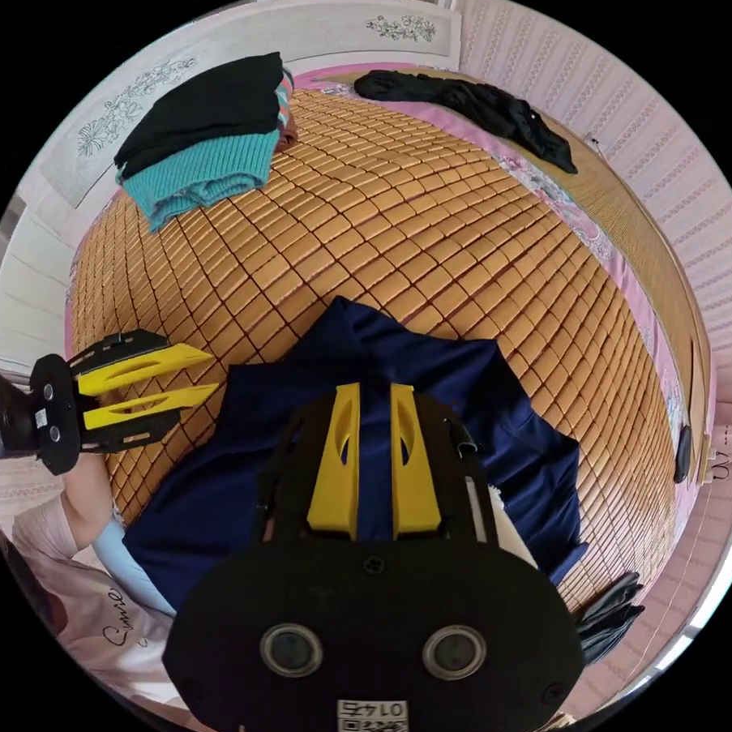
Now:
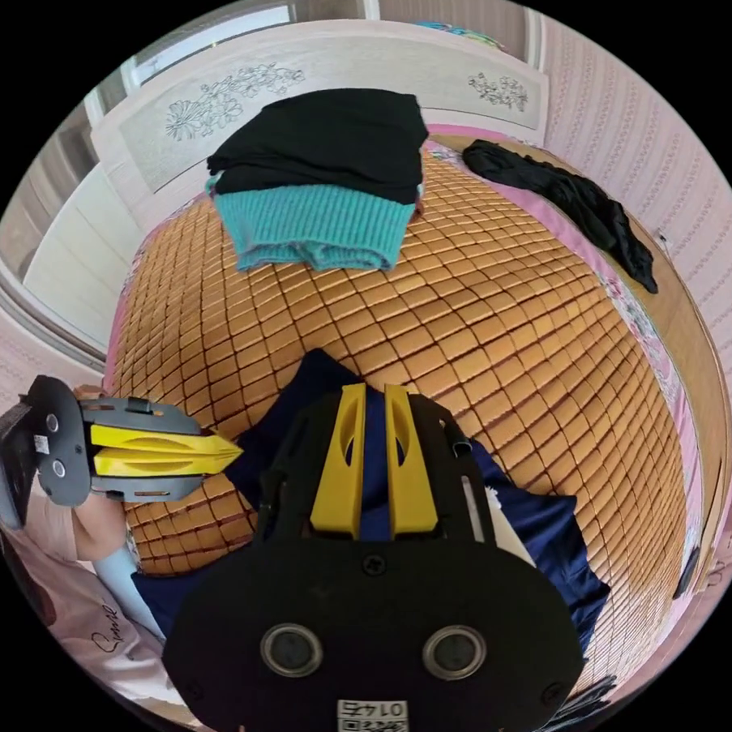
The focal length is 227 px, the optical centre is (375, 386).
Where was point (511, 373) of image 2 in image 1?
[377, 228]
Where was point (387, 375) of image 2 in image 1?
[260, 256]
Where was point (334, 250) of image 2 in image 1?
[213, 183]
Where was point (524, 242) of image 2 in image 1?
[400, 137]
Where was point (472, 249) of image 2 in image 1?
[343, 152]
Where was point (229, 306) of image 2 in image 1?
[148, 266]
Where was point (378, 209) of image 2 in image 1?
[244, 143]
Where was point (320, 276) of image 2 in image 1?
[211, 211]
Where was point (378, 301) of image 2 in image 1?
[254, 210]
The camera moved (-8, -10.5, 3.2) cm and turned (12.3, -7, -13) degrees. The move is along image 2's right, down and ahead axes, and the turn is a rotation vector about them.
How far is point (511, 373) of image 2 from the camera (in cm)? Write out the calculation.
Same point in image 1: (377, 228)
Lens distortion: too large to triangulate
Depth by eye ≈ 21.8 cm
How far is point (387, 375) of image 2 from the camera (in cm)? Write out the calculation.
Same point in image 1: (260, 256)
Lens distortion: too large to triangulate
Depth by eye ≈ 21.7 cm
